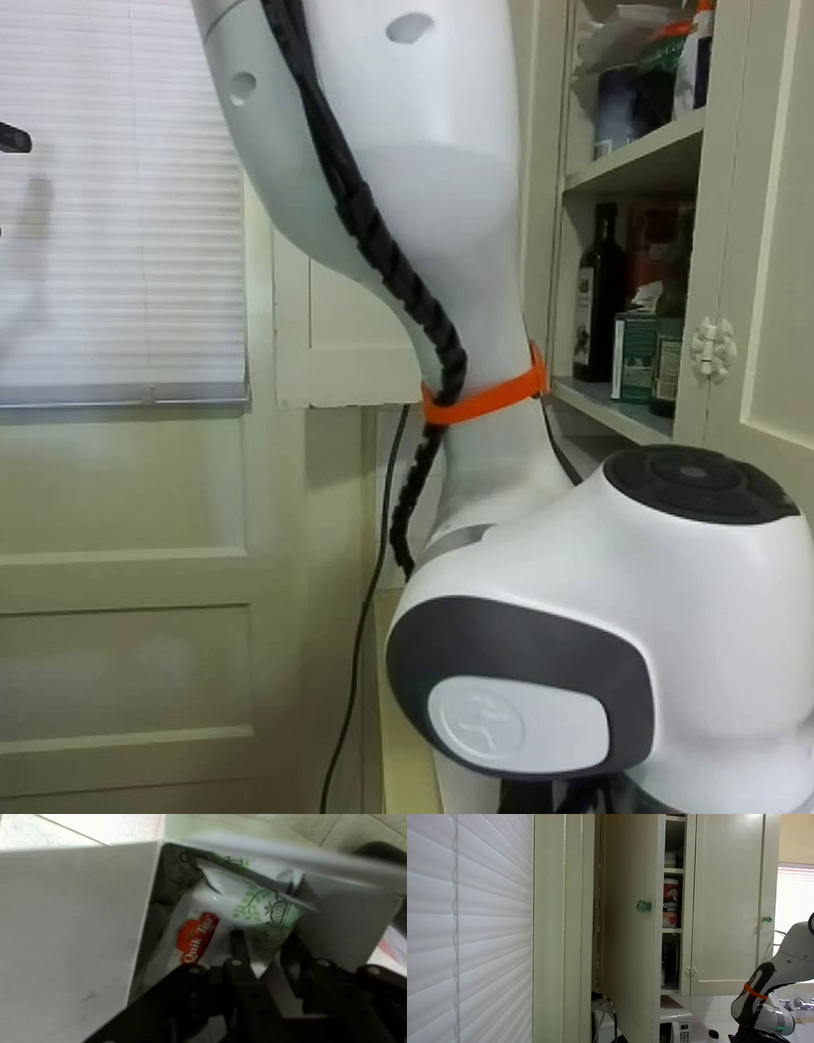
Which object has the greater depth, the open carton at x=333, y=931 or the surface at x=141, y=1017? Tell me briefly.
The open carton at x=333, y=931, I'd say.

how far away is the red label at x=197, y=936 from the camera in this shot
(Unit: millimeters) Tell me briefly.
About 152 mm.

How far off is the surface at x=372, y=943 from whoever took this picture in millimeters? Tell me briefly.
It's roughly 132 mm from the lens.

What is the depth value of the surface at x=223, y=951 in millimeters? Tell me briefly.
I'd say 163 mm.

